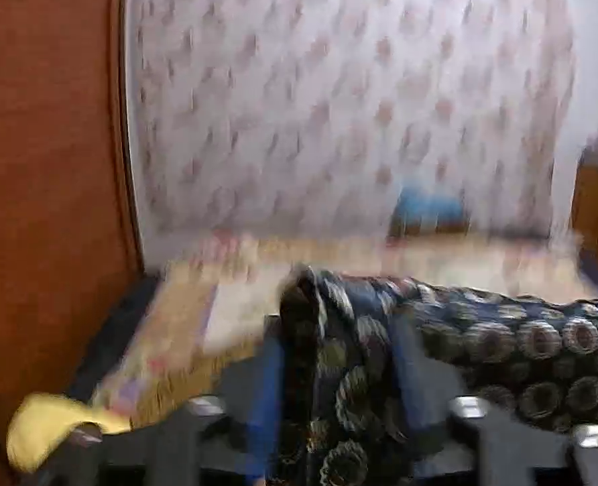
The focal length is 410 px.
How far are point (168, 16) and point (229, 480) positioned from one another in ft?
6.983

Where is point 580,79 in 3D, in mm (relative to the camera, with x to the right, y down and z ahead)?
(1486, -872, 1711)

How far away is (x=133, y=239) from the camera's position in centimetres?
115.7

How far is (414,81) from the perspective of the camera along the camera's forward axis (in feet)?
5.957

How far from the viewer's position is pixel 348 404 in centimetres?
11.6

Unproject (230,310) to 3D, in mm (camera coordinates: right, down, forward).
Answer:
(-171, 167, 1011)

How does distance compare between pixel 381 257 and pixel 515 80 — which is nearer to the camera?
pixel 381 257

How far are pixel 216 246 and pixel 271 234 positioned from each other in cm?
73.7

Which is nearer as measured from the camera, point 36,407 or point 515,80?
point 36,407

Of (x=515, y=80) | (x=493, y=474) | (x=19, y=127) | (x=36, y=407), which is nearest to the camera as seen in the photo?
(x=493, y=474)

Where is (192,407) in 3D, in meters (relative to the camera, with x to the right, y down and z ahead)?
(-0.025, 0.037, 0.086)

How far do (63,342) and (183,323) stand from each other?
0.290 m

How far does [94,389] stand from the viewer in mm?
686

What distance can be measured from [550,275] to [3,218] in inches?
58.12

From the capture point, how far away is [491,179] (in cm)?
193.2

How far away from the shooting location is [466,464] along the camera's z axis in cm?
6.6

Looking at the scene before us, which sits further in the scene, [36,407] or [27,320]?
[27,320]

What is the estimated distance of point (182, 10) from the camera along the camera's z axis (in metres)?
1.737

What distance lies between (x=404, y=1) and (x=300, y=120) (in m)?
0.775

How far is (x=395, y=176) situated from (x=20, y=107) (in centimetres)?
168.4

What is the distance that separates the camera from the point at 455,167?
1.937m

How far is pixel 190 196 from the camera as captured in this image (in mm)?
2071

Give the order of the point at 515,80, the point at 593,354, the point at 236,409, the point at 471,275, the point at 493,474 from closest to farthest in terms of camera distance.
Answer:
the point at 493,474 < the point at 236,409 < the point at 593,354 < the point at 471,275 < the point at 515,80
